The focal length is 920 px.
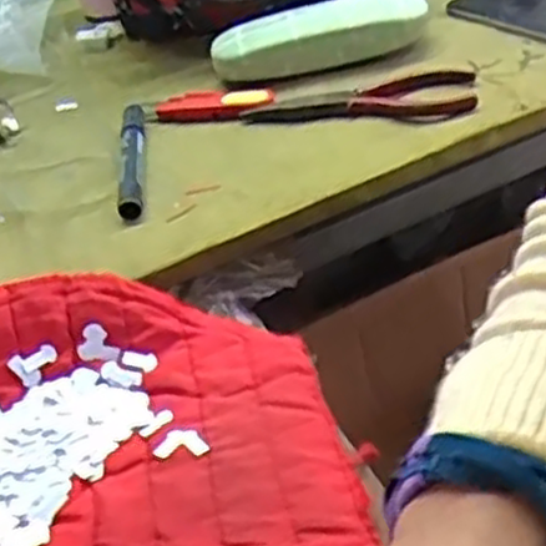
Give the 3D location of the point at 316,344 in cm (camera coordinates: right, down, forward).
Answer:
(3.9, 6.4, 83.2)

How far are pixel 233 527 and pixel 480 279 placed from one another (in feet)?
1.847

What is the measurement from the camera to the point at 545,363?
0.319 meters

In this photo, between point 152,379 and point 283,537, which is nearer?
point 283,537

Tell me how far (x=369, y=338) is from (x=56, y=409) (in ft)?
1.468

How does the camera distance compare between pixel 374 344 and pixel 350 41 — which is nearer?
pixel 350 41

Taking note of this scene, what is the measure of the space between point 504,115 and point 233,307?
0.677ft

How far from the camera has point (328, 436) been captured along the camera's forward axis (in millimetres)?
430

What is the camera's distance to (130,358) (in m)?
0.483

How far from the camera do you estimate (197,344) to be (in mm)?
492

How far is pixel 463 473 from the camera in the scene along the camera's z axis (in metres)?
0.282

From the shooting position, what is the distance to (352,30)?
65.0cm

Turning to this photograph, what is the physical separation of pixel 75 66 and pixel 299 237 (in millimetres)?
326

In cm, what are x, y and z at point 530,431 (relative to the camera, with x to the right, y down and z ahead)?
(8.0, 4.9, 28.6)

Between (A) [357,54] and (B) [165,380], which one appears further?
(A) [357,54]

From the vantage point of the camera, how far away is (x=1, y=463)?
44.5cm

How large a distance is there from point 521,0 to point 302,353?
712mm

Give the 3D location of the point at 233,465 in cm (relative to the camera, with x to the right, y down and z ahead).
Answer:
(-1.8, 8.7, 42.7)

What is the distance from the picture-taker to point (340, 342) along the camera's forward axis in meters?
0.848

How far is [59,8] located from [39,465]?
22.75 inches

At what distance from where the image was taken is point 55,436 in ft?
1.482

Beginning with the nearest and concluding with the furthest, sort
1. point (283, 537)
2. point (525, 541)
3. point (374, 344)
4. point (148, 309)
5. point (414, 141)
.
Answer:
point (525, 541), point (283, 537), point (148, 309), point (414, 141), point (374, 344)

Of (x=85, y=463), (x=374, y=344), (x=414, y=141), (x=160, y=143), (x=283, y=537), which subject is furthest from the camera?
(x=374, y=344)
